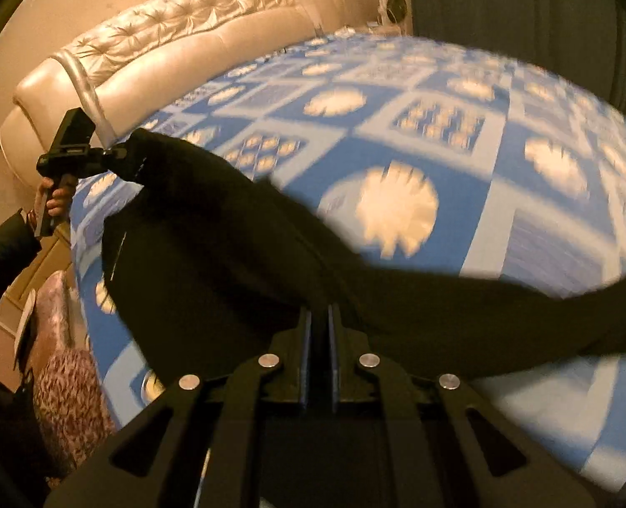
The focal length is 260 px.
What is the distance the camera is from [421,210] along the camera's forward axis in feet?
0.89

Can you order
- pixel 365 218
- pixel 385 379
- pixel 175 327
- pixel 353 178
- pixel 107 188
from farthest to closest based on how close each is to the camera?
pixel 107 188 → pixel 353 178 → pixel 365 218 → pixel 175 327 → pixel 385 379

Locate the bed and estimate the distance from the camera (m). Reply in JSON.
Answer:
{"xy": [466, 156], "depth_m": 0.316}

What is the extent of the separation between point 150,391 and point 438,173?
43.5 cm

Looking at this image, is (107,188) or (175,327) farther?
(107,188)

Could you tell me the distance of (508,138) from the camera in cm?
32.8

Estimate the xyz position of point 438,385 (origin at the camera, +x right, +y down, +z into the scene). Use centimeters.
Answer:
(3.8, 4.0, 6.4)

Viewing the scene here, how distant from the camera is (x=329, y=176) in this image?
33.7 centimetres

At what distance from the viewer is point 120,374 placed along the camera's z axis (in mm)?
214

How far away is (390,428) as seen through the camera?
0.05m

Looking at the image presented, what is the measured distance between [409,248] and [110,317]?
38.8 centimetres

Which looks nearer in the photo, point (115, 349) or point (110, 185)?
point (115, 349)

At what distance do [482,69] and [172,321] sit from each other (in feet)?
3.58

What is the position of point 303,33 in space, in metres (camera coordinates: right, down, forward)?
(-0.061, -1.237, 1.050)

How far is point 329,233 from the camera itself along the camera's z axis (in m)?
0.27

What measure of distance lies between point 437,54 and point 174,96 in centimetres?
111.0

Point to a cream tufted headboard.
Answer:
(174, 31)

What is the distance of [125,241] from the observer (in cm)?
32.7

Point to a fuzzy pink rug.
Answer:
(65, 393)

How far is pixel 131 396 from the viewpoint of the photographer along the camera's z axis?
0.20 metres
